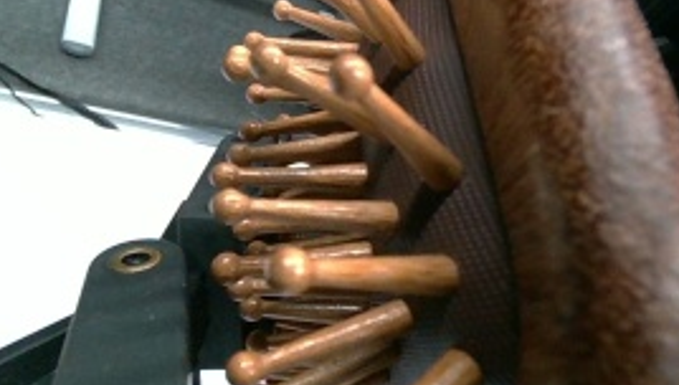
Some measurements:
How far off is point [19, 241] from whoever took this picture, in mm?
291 mm
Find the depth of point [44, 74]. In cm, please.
118.8 cm
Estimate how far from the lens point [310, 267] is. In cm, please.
6.8 cm
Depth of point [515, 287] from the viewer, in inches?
2.4 in
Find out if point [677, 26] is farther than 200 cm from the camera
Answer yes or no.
No
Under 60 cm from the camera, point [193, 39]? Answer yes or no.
No
